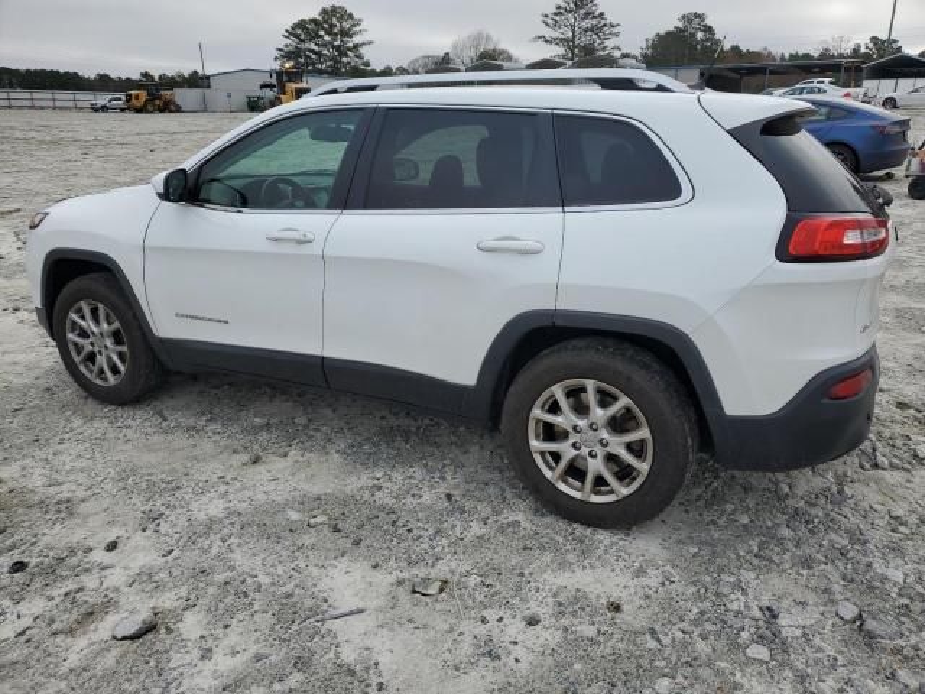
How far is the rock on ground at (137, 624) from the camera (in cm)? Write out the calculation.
Opposite edges: (112, 630), (157, 620)
Physical size ~ 16.1 cm
Size in pixels = sqrt((157 - 112)**2 + (630 - 620)**2) = 46 px
Focal length ~ 740 px
Distance = focal length * physical size / size in pixels = 740 * 16.1 / 46 = 259.0 cm
